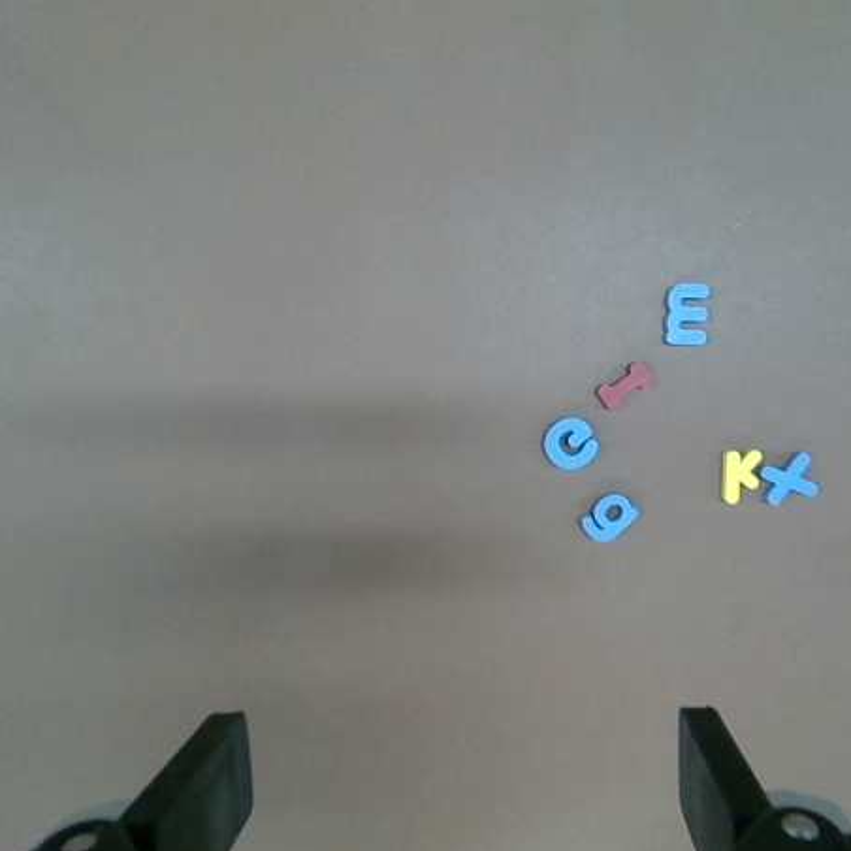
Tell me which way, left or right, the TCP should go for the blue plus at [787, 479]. Right
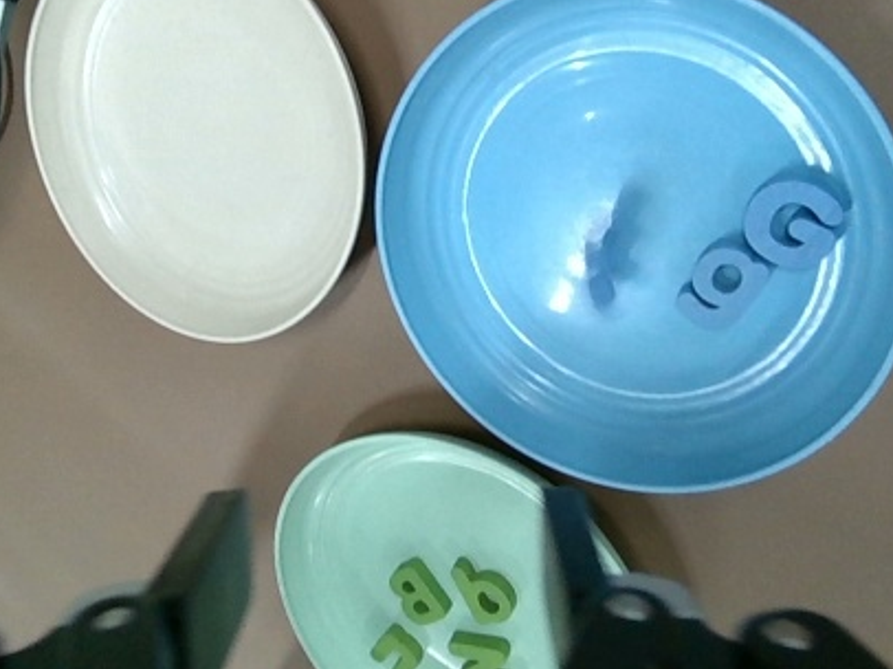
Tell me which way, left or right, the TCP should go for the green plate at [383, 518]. Left
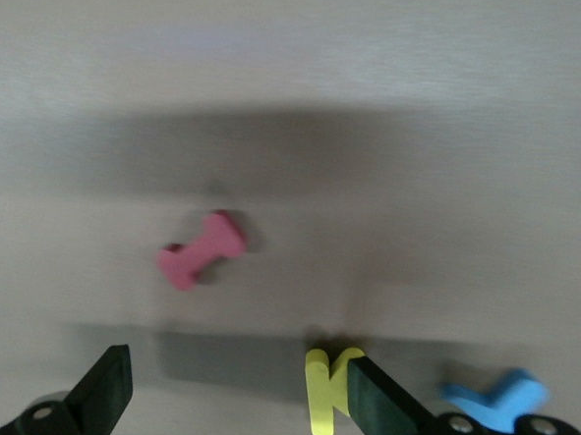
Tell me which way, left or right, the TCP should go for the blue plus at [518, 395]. Right
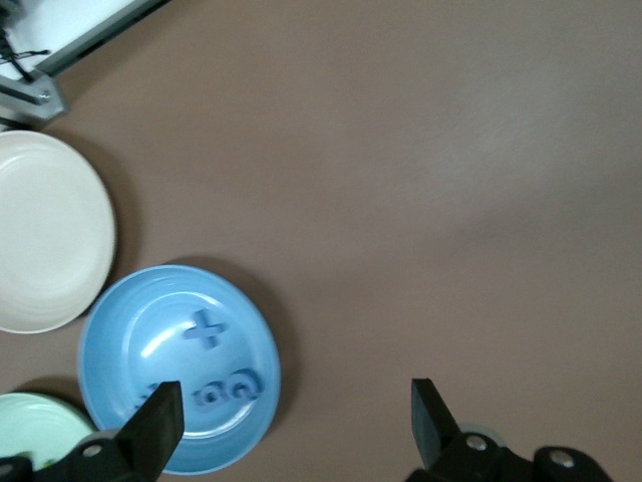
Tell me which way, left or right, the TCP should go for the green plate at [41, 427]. Left
